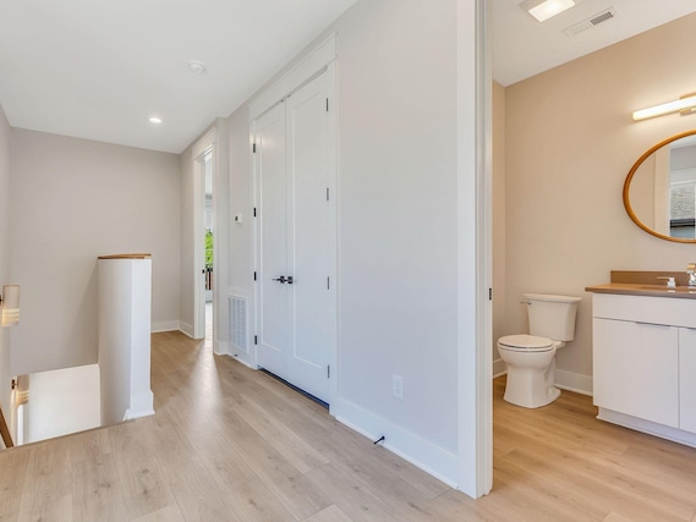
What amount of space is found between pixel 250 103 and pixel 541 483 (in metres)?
3.60

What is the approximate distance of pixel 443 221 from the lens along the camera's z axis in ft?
5.54

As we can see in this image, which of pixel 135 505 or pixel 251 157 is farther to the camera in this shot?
pixel 251 157

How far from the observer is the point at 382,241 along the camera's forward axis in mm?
2008

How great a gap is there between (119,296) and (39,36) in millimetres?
1929

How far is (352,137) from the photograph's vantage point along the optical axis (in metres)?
2.21

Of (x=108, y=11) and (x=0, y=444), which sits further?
(x=0, y=444)

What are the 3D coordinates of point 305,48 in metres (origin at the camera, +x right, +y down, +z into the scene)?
(-0.33, -1.60, 2.62)

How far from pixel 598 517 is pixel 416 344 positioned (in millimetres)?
969

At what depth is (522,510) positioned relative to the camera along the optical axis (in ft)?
4.91

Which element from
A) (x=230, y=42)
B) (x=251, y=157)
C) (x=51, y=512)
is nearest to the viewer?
(x=51, y=512)

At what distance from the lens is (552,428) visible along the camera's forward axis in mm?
2263

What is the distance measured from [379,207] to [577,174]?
1.90m

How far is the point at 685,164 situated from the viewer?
240 cm

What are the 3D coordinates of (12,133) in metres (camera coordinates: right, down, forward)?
(-4.08, -1.54, 4.05)

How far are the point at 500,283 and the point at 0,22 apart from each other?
428cm

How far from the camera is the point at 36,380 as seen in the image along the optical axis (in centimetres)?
450

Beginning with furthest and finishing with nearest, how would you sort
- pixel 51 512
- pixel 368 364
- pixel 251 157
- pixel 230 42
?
pixel 251 157 → pixel 230 42 → pixel 368 364 → pixel 51 512

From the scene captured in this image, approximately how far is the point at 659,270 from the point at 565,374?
3.41ft

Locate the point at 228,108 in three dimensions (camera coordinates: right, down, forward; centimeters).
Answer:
(-127, -161, 363)

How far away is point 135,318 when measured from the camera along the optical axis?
2447 millimetres

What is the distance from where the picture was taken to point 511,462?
186 centimetres

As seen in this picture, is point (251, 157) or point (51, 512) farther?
point (251, 157)
